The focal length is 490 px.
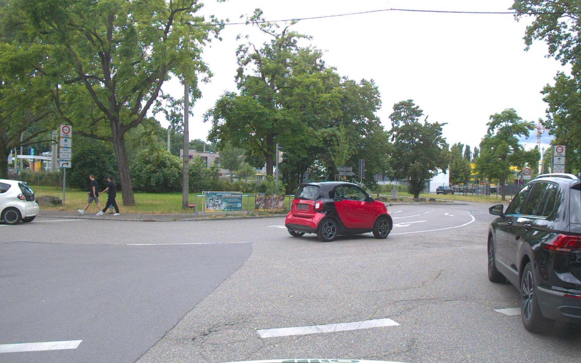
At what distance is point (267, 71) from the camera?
30.6 m

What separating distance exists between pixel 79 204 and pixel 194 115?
7467 mm

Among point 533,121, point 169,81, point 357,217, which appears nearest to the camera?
point 357,217

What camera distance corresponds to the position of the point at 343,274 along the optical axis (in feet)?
26.5

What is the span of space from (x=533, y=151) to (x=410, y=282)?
232 feet

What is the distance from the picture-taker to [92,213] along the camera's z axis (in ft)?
75.2

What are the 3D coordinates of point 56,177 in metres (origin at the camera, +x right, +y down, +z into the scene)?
(-24.67, -0.07, 50.48)

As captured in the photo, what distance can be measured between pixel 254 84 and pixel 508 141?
2043 inches

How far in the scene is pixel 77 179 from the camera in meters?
43.3

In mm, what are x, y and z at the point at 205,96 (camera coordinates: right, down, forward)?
(-4801, -4152, 25989)

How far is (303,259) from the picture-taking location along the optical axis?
9720 mm

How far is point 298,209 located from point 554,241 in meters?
8.41

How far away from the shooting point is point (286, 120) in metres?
29.3

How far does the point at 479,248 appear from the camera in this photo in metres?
11.4

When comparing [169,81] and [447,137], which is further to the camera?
[447,137]

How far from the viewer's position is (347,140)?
46633mm

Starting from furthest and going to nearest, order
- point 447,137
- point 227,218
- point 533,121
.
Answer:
point 533,121 > point 447,137 > point 227,218

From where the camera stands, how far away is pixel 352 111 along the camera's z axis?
4690cm

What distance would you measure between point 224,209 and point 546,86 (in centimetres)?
2468

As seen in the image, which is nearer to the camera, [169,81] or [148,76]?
[148,76]

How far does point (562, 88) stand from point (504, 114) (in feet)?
151

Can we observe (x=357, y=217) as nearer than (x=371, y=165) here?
Yes

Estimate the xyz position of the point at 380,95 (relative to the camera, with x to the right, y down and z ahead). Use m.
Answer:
(8.84, -8.14, 50.46)
